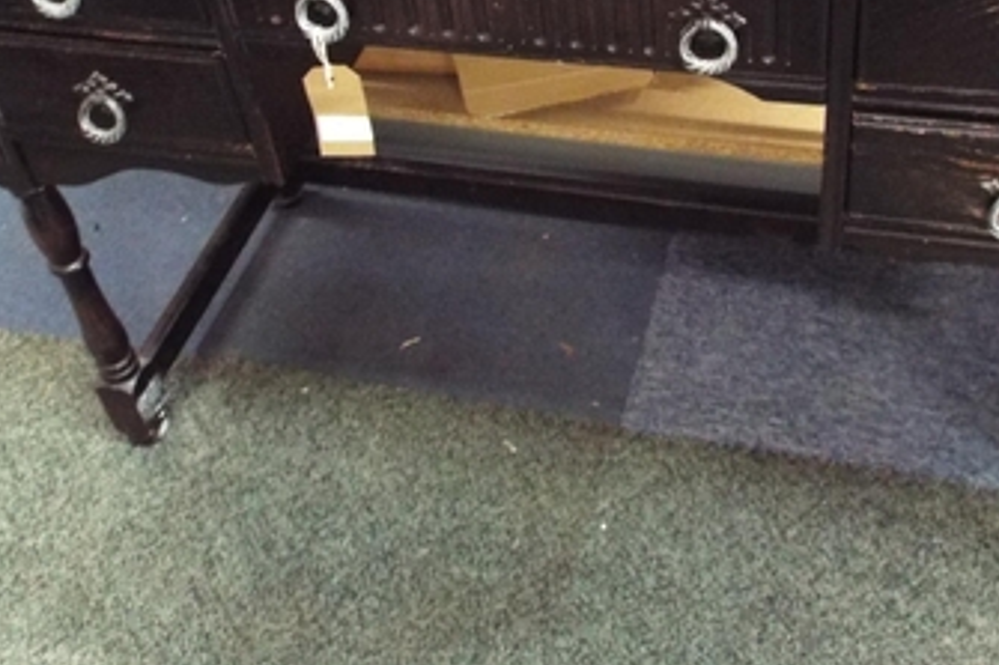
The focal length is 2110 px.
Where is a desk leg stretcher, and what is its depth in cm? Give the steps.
Position in the image: (108, 329)
Edges: (117, 427), (249, 186)
Size in pixels = sqrt((249 - 117)^2 + (427 - 186)^2) = 275 px
Actual size: about 32.2 cm
Depth = focal length * actual size / size in pixels = 2110 * 32.2 / 275 = 247.1 cm
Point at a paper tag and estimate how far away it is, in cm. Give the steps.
Position in the image: (338, 111)
Edges: (323, 67), (356, 156)
Size in pixels = sqrt((356 - 323)^2 + (156 - 67)^2) = 95 px
Actual size: about 9.2 cm
Depth = focal length * actual size / size in pixels = 2110 * 9.2 / 95 = 204.3 cm
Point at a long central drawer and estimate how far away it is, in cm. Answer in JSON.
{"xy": [538, 1], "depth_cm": 185.1}
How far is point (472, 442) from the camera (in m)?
2.471
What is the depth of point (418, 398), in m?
2.534
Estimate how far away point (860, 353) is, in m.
2.527
